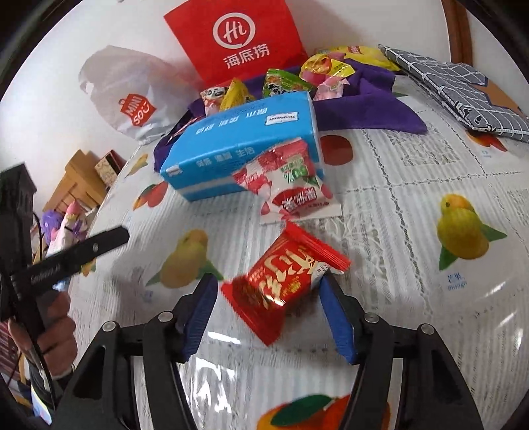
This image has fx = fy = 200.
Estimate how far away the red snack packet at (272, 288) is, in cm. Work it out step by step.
Physical size: about 6.4 cm
Edge pixels: (242, 319), (320, 241)
Apparent size = sqrt((320 - 242)^2 + (319 - 241)^2) = 110 px
Distance from the camera = focal length * physical size / apparent size = 200 * 6.4 / 110 = 11.6 cm
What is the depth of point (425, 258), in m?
0.106
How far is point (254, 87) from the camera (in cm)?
34.0
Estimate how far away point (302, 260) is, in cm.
11.4
